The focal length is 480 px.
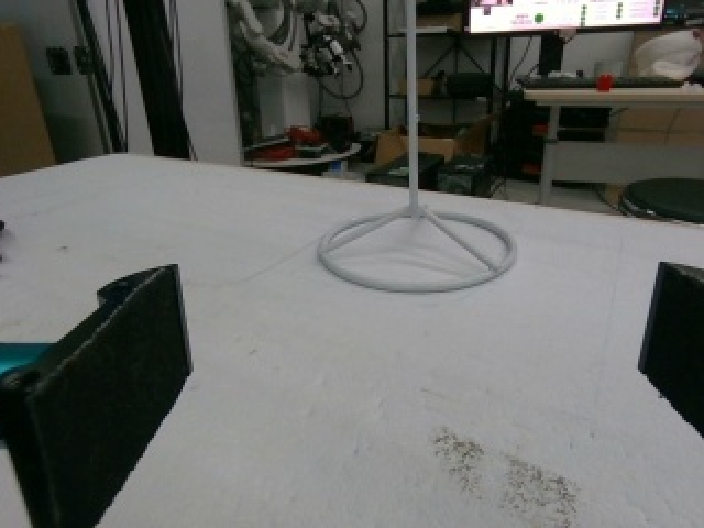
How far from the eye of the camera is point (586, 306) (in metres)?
0.26

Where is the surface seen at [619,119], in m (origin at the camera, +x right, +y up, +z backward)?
(1.229, 0.663, -2.156)

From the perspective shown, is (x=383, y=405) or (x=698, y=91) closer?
(x=383, y=405)

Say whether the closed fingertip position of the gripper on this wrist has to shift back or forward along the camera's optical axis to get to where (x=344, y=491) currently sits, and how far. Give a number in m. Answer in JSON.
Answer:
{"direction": "forward", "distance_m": 0.046}

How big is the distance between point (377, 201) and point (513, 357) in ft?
0.82

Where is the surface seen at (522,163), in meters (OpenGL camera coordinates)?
(1.022, 0.600, -2.838)

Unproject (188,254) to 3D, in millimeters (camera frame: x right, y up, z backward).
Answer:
(-118, 7, -347)

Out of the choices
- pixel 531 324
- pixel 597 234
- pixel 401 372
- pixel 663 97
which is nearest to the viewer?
pixel 401 372

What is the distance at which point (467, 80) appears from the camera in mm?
3071

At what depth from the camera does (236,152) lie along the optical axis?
287.7 centimetres

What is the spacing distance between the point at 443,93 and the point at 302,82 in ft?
3.39

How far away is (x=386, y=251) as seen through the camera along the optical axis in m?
0.34

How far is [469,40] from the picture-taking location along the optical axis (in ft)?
10.51

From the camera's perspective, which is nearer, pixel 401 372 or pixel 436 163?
pixel 401 372

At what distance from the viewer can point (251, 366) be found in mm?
223

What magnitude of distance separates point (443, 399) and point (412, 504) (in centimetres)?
5.2

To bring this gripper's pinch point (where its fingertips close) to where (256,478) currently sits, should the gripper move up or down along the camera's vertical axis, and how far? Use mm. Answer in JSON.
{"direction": "down", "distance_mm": 68}

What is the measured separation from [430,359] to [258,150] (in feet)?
10.42

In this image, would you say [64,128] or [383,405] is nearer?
[383,405]

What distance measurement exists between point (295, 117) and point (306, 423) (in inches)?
138.26

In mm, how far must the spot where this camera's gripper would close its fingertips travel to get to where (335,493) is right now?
85

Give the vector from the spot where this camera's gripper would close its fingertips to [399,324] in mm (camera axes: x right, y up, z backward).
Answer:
(13, -25, -138)

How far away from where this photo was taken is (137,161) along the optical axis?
638mm

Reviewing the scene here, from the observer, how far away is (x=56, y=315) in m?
0.27

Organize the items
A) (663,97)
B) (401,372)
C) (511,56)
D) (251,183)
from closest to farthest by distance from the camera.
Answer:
(401,372)
(251,183)
(663,97)
(511,56)

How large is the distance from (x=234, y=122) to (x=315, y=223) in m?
2.62

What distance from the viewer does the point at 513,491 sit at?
0.15m
